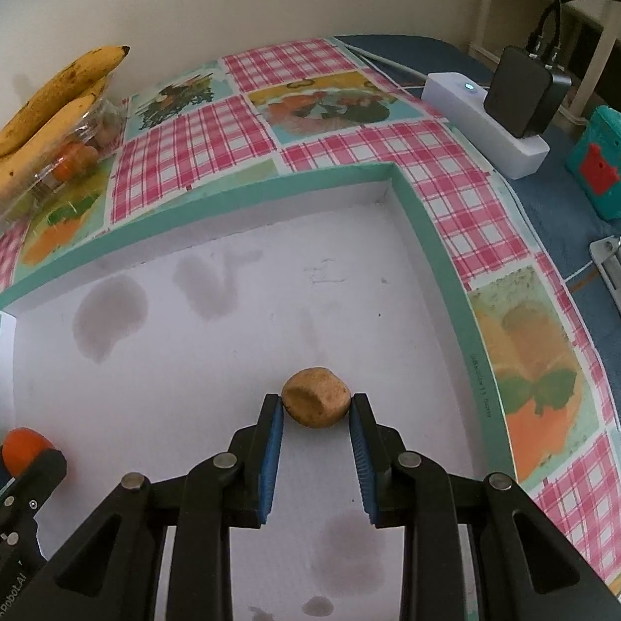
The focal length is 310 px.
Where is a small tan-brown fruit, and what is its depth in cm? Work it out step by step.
Position in the image: (316, 404)
Edge pixels: (293, 375), (339, 421)
Span in the image = √((339 - 293)² + (421 - 375)²) = 65 px
Physical span ≈ 2.5 cm
Distance from the camera = focal length × physical span / span in the image = 310 × 2.5 / 65 = 11.9 cm
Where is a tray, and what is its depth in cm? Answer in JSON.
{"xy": [265, 187], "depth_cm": 13.7}
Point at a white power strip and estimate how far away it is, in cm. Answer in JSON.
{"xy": [484, 128], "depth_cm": 16.7}
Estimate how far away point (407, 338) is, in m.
0.138
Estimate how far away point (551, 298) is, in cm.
14.4
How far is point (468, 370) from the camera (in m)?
0.118
